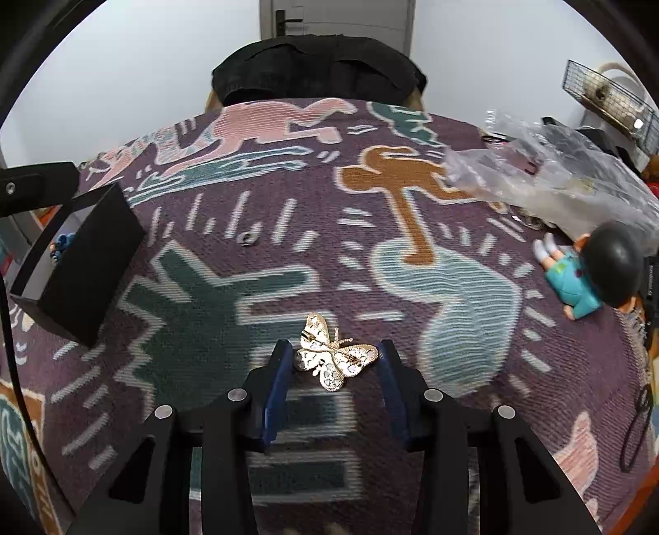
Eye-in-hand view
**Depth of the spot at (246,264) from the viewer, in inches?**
6.4

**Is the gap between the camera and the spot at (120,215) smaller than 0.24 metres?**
Yes.

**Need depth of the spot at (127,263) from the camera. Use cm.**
16.0

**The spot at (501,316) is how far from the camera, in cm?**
14.0

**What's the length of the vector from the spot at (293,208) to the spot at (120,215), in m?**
0.148

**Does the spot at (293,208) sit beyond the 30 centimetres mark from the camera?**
No.

